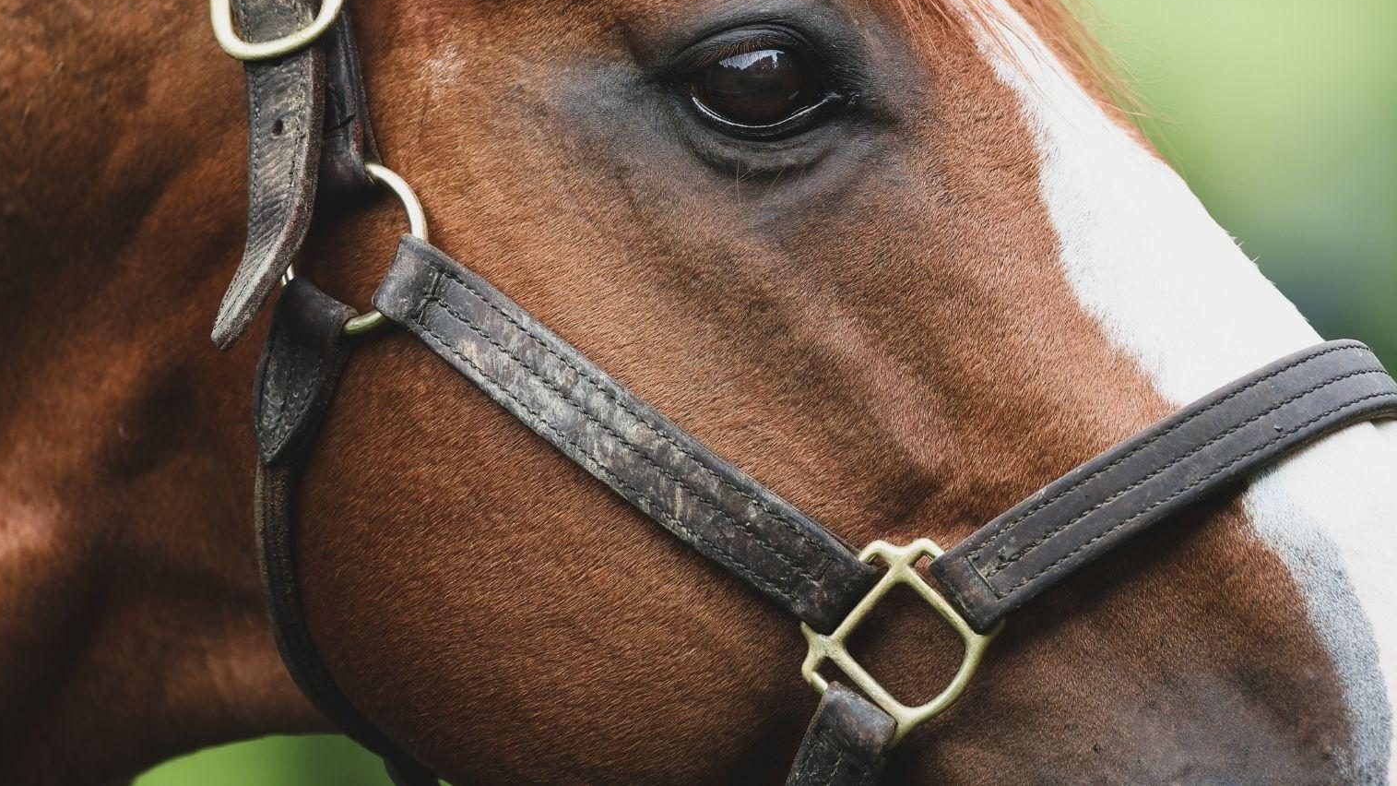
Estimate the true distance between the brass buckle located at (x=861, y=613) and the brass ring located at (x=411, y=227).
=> Approximately 152 mm.
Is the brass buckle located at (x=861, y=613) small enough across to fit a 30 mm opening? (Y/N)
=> N.
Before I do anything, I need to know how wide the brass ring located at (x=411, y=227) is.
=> Approximately 43 mm.
